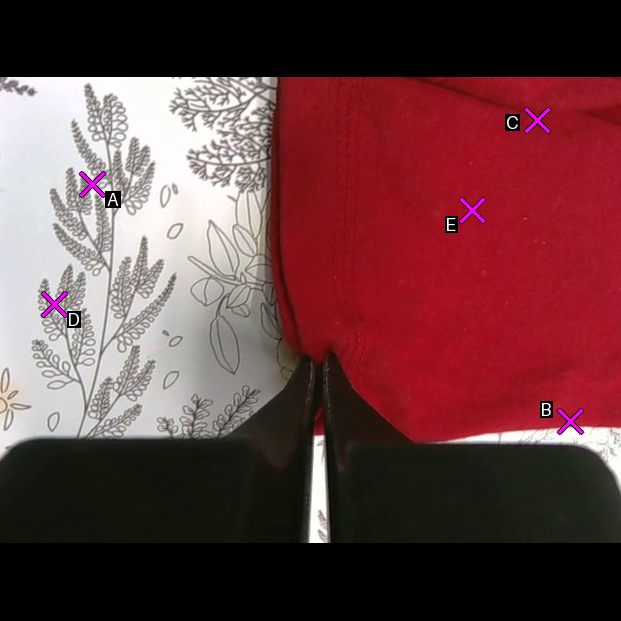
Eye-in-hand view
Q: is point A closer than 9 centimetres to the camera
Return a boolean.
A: false
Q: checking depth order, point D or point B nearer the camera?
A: Point D is in front.
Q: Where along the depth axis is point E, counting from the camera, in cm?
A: Around 14.8 centimetres.
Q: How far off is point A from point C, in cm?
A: Just about 14.2 centimetres.
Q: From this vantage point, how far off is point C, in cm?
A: Estimated at 14.4 centimetres.
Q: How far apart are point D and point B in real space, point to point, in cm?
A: About 20.2 centimetres.
